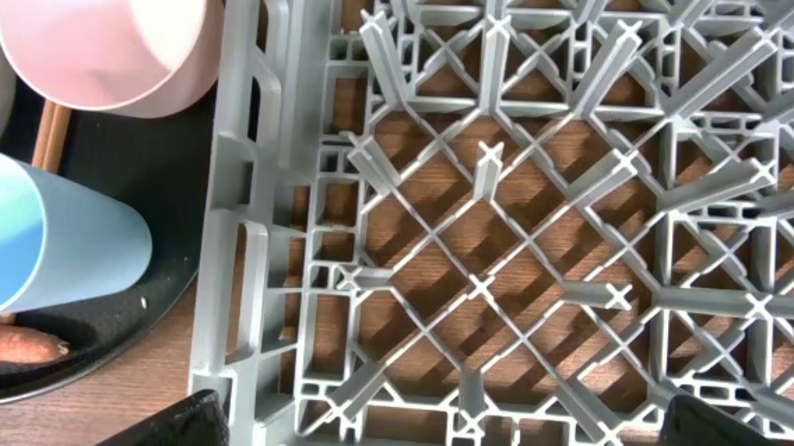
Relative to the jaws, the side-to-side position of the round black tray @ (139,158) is 193 mm to the left.
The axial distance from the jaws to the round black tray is 213 mm.
